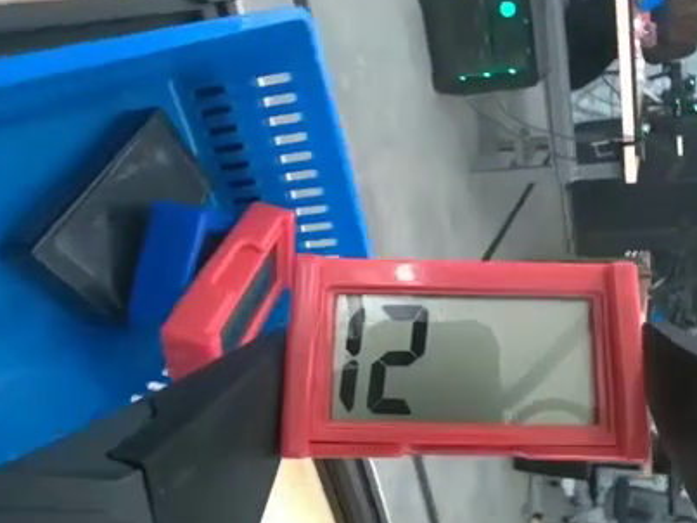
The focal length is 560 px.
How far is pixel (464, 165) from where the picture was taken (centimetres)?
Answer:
280.8
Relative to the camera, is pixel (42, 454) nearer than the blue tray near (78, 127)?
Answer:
yes
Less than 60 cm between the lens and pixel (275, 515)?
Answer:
yes
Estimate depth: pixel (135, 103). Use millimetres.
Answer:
202
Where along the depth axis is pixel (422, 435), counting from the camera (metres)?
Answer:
0.093
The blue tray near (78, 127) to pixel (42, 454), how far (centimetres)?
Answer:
14.4
